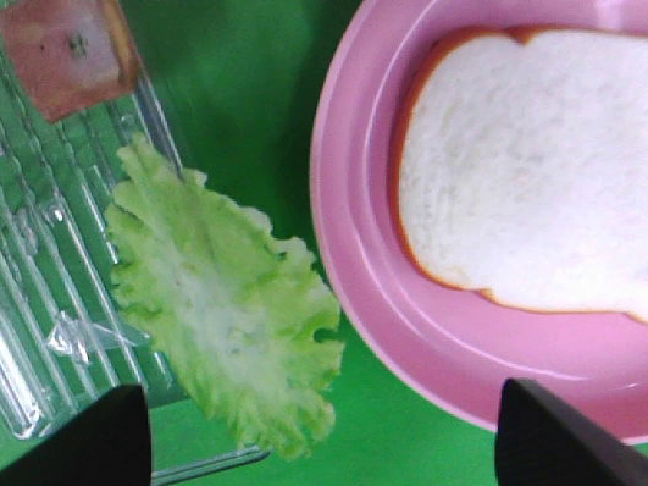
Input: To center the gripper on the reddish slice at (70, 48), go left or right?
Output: left
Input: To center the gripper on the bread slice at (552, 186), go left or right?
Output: right
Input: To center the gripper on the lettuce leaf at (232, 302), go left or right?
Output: left
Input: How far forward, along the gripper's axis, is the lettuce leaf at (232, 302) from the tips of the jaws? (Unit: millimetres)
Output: 67 millimetres
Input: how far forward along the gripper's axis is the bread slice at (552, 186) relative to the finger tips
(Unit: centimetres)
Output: 10 centimetres
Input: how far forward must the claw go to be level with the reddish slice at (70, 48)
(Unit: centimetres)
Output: 13 centimetres
